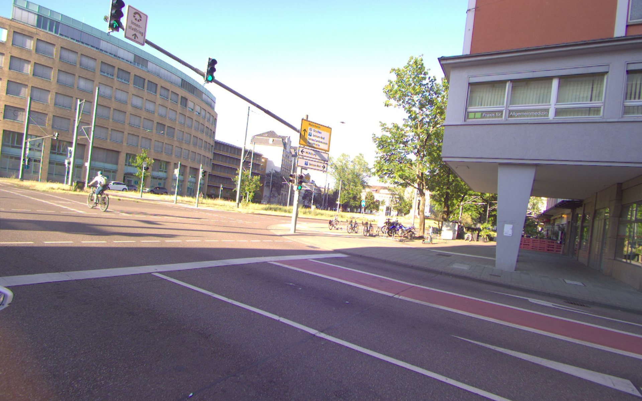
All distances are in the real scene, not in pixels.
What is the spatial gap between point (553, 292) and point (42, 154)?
66429mm

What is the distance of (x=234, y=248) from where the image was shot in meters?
9.96

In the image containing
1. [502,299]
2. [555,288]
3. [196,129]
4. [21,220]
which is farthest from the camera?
[196,129]

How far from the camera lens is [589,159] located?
11493mm

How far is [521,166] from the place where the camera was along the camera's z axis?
12.8 metres

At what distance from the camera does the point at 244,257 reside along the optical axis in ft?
28.8

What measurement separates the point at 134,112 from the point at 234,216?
5001 cm

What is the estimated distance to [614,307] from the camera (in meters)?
8.78

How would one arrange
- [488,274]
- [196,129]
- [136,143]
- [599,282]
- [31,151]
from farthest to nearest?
[196,129], [136,143], [31,151], [599,282], [488,274]

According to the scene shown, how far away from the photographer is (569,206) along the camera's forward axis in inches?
966

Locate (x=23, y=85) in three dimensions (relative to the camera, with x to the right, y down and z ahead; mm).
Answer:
(-44712, -17962, 49434)

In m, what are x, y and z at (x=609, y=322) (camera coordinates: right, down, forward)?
(6.24, 2.36, 7.17)

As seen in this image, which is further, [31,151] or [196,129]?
[196,129]

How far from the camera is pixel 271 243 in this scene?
12879 mm

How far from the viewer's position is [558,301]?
9.00 meters

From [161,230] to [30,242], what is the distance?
4702 mm

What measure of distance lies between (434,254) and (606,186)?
8.35 metres

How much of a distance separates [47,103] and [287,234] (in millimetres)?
56138

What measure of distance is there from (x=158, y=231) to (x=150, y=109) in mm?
63389

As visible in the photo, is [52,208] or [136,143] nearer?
[52,208]

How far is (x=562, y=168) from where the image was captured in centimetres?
1263

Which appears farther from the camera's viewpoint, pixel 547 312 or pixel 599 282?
pixel 599 282

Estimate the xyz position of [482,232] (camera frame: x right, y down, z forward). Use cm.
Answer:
(1680, 227, 3469)
